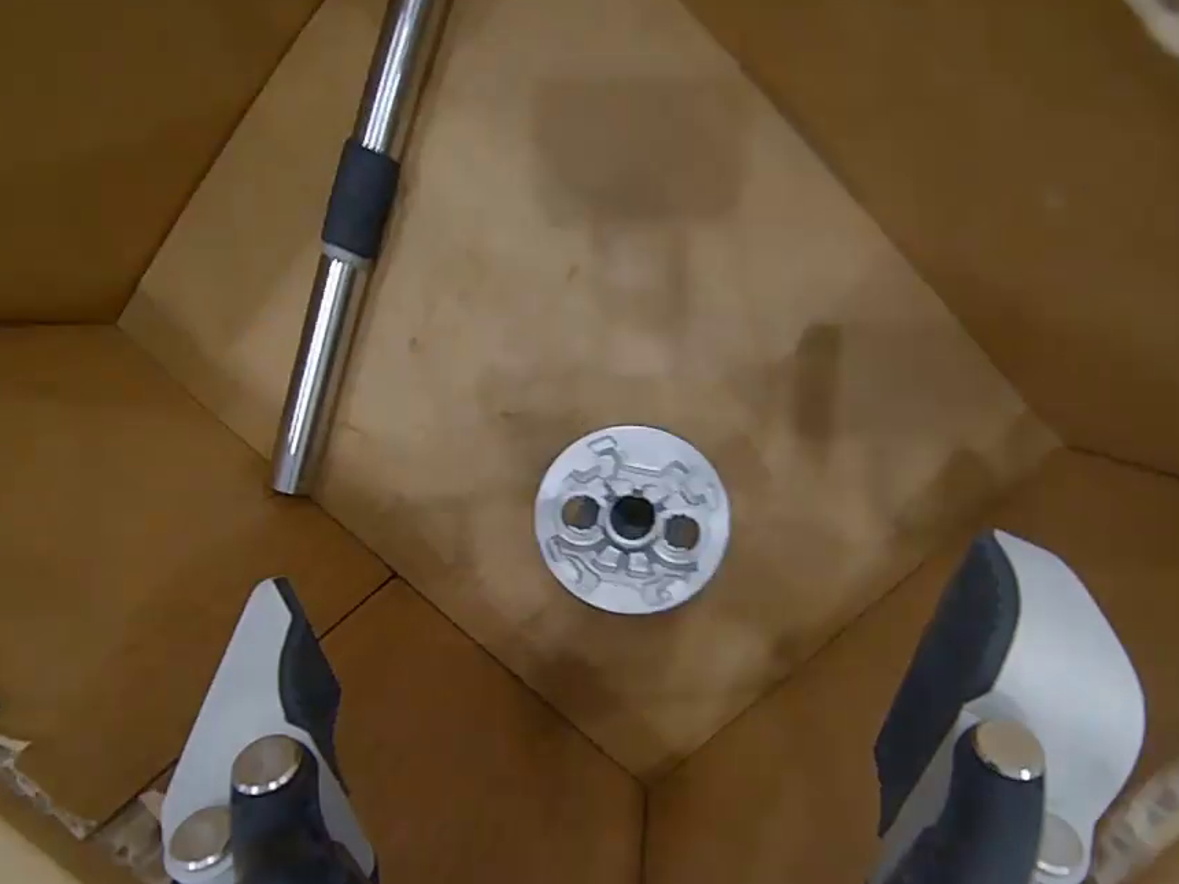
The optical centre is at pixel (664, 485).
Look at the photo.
Write the position of the round silver metal disc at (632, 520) relative to the camera as x, y, z, in millimeters, using the axes x forward, y left, z up.
(251, 4, -3)
